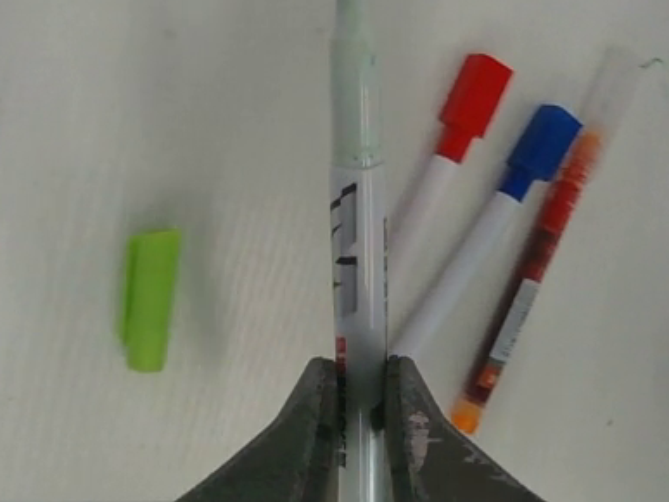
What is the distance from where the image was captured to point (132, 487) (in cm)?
22.7

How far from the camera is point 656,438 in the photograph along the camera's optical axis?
29.5 centimetres

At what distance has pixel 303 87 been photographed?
0.727 feet

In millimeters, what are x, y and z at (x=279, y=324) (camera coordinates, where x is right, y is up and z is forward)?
(-17, -23, 233)

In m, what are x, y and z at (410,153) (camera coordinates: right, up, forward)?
(0.024, 0.031, 0.236)

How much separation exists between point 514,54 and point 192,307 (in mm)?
130

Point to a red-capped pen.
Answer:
(450,148)

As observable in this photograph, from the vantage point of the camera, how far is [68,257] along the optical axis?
209 millimetres

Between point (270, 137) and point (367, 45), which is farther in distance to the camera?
point (270, 137)

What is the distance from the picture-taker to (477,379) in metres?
0.253

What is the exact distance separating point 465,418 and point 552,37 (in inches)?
5.18

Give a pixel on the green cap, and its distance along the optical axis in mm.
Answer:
(149,298), 211 mm

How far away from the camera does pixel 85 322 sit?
0.214 m

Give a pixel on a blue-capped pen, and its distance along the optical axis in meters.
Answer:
(493, 225), 0.242 meters

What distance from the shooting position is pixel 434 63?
0.766 ft

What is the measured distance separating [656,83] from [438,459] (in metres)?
0.216

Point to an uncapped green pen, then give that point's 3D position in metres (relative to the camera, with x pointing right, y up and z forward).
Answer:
(362,191), at (0.005, 0.010, 0.129)

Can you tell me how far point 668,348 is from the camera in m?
0.288

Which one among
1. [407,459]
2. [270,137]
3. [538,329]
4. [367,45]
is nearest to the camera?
[407,459]

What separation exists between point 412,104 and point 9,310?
0.131 meters

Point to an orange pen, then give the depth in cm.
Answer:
(531, 277), 25.2 cm

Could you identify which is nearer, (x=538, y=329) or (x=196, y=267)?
(x=196, y=267)
